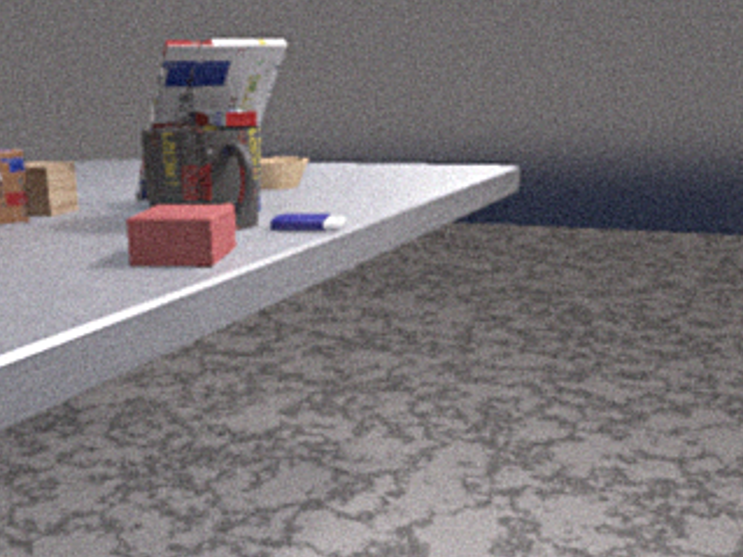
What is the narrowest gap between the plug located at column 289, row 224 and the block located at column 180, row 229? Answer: 6.9 cm
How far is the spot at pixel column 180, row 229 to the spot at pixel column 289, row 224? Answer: 13.6 cm
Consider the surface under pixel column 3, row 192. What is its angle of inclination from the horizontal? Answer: 90 degrees
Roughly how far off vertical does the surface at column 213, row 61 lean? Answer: 44 degrees
